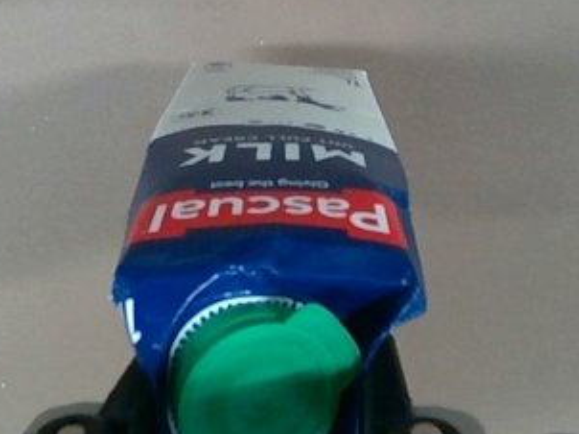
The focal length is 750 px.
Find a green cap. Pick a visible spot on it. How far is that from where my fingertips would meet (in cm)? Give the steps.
Where the fingertips would meet: pixel (268, 401), depth ≈ 16.4 cm
Green cap: pixel (259, 379), depth ≈ 13.0 cm
Ahead = object depth − fingertip depth = 13.0 − 16.4 = -3.4 cm
Right of the fingertips ≈ 0.1 cm
Down from the fingertips ≈ -1.7 cm
Total distance = √(ahead² + right² + down²) = √((-3.4)² + 0.1² + (-1.7)²) = 3.8 cm
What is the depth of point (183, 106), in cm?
21.9
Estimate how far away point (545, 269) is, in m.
0.420
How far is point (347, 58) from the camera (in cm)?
38.2
